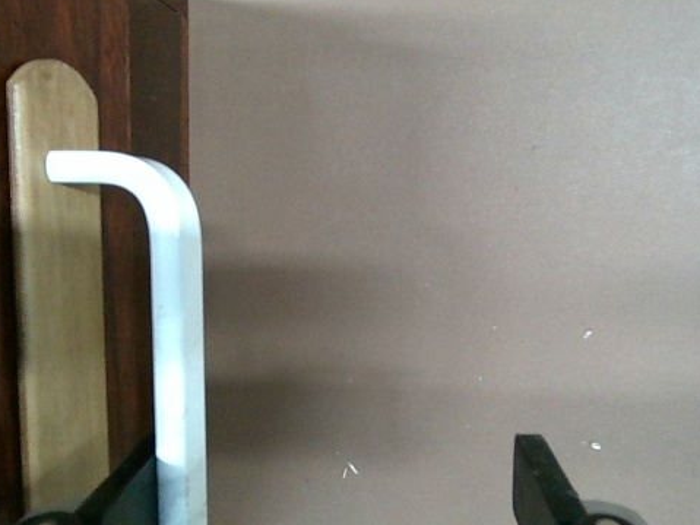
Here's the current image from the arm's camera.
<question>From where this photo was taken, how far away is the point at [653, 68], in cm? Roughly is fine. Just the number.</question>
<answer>25</answer>
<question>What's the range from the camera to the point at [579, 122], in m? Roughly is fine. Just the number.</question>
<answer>0.25</answer>
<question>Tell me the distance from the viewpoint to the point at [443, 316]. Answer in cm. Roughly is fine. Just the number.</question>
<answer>27</answer>
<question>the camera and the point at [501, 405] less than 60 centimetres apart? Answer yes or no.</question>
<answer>Yes.</answer>
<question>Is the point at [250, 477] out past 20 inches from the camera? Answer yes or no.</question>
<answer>No.</answer>
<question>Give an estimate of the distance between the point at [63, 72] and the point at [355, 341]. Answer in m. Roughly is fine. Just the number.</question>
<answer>0.18</answer>
